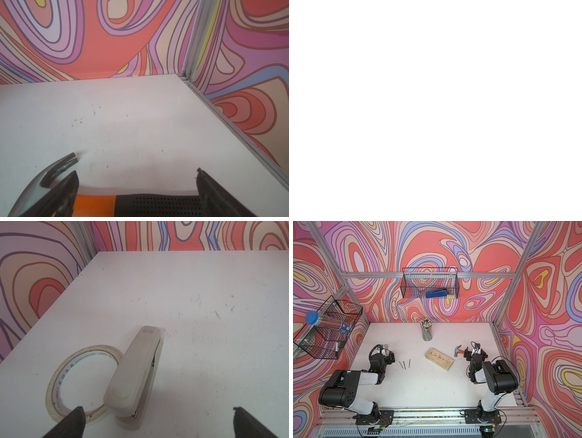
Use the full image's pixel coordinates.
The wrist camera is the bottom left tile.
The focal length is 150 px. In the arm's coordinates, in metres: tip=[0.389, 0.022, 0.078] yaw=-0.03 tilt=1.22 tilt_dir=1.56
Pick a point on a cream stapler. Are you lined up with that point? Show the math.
Cream stapler: pixel (136, 375)
Spot straight below the gripper: (161, 437)
Offset right in the picture: about -0.021 m
Offset up in the picture: about 0.038 m
Picture right, in the arm's axes = (cos(yaw), sin(yaw)) = (cos(-0.03), sin(-0.03)) = (1.000, -0.030)
Picture up, in the arm's axes = (-sin(yaw), cos(yaw)) = (0.030, 1.000)
Move = offset right * picture right + offset up * picture up = -0.021 * (1.000, -0.030) + 0.038 * (0.030, 1.000) = (-0.020, 0.039) m
New position = tip + move = (0.389, 0.022) + (-0.020, 0.039) = (0.369, 0.061) m
Distance to move = sqrt((-0.020)^2 + 0.039^2) = 0.044 m
Lined up (within 0.02 m)? 0.044 >= 0.02, so no
